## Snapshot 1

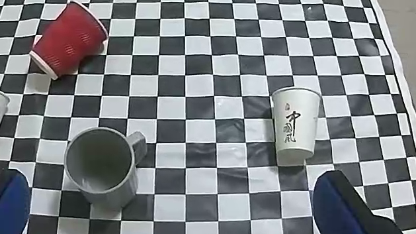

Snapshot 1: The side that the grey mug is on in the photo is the left.
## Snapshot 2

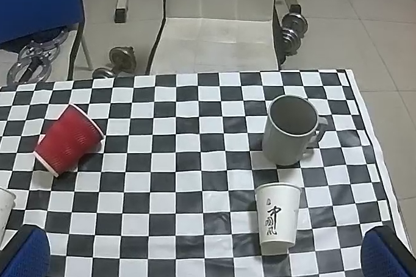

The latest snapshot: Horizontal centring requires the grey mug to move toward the left.
